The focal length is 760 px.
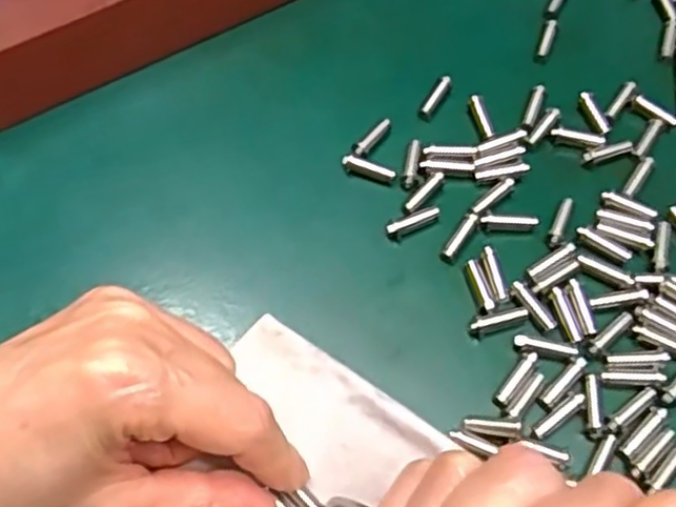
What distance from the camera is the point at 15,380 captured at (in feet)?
0.638

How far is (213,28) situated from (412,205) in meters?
0.124

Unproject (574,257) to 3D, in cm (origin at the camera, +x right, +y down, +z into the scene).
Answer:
(8.6, 0.1, 27.4)

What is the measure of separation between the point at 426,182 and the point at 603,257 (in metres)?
0.071

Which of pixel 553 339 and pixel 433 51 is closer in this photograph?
pixel 553 339

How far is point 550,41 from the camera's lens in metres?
0.326

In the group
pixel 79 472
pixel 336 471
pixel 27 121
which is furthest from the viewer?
pixel 27 121

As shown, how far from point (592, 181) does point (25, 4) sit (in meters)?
0.227

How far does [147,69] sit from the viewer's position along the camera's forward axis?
0.329 metres

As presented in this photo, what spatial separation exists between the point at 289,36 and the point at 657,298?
18.9 cm

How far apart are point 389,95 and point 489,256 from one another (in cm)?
8.5

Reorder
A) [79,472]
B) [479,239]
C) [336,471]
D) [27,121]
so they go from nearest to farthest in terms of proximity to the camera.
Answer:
1. [79,472]
2. [336,471]
3. [479,239]
4. [27,121]

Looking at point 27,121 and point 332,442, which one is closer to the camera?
point 332,442

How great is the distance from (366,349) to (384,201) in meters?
0.061

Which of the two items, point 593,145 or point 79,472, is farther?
point 593,145

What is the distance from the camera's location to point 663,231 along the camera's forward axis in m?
0.277

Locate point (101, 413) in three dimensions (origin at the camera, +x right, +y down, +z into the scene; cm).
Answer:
(-5.8, 3.9, 18.6)

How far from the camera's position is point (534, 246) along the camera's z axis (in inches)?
11.07

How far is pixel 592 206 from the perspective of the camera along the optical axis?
0.931 feet

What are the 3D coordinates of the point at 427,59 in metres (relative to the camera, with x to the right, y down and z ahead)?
(0.038, -0.083, 0.322)

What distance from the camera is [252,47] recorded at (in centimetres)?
33.3

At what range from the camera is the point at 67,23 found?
0.289 metres

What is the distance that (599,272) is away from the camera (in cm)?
27.0
